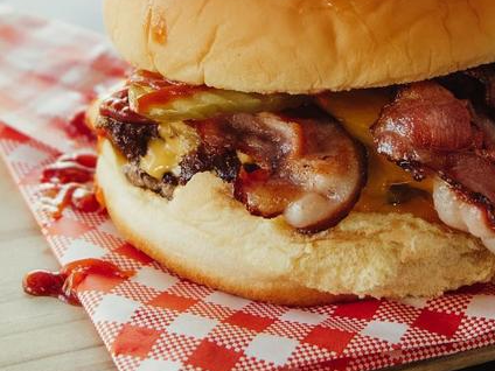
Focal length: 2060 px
Along the viewing direction, how far away is the point at 377,49?
17.8 in
I want to know how far the burger is from the camera.
17.9 in
Does the pickle slice sit beyond the 10 in mark from the camera?
yes
From the camera's viewpoint, is the point at 99,246 closer in than the point at 15,75?
yes
distance camera the bottom bun at 286,252
18.2 in
How far does the camera sit from the point at 356,161?
18.3 in
